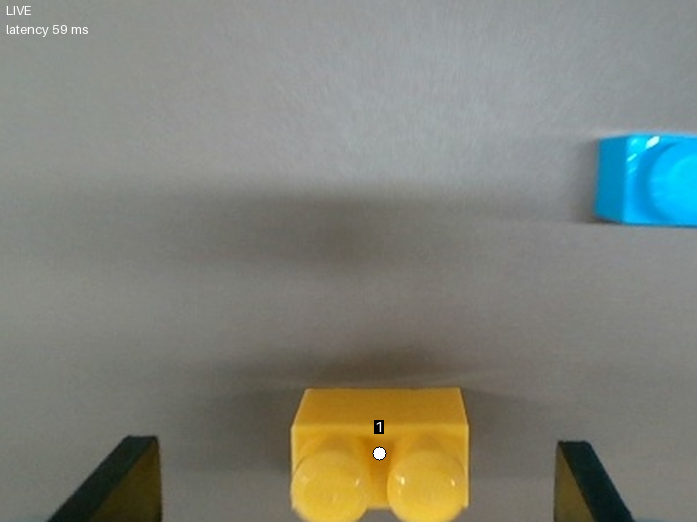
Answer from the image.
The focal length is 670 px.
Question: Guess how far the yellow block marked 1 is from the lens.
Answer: 23.1 centimetres

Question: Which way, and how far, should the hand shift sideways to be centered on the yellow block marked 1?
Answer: 0.2 centimetres to the right

